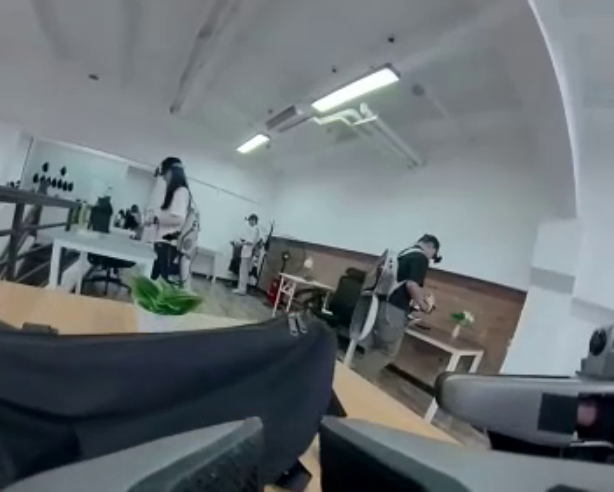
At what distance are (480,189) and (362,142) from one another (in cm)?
212.2

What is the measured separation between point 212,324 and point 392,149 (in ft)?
11.13

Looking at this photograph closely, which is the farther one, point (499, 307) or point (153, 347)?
point (499, 307)

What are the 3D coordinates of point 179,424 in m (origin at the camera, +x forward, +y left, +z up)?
(0.196, 0.121, -0.166)

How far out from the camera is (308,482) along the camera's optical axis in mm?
235

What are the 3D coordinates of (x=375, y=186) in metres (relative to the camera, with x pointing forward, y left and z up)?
(4.097, -1.052, 0.933)

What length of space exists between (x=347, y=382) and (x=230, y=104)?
523.8cm

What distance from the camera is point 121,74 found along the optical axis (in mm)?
4122

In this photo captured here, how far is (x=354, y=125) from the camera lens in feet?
10.16

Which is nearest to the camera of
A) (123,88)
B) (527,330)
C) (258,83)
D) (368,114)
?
(527,330)

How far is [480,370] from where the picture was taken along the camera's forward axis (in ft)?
7.63

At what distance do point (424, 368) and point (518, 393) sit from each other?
3.29m

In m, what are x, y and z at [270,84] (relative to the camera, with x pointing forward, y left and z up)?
(3.849, 0.523, 2.494)

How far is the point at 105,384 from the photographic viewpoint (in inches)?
6.10

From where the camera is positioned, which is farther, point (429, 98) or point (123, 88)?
point (123, 88)

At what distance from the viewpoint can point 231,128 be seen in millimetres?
5512

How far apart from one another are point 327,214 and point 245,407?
457.2 centimetres

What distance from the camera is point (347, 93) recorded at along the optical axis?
8.919 ft

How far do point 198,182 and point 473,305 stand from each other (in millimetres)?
5615

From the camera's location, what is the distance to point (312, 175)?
5.35 metres

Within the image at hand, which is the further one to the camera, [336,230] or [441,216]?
[336,230]

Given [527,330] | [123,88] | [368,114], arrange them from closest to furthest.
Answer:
[527,330] → [368,114] → [123,88]

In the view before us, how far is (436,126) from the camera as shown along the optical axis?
3.33 m
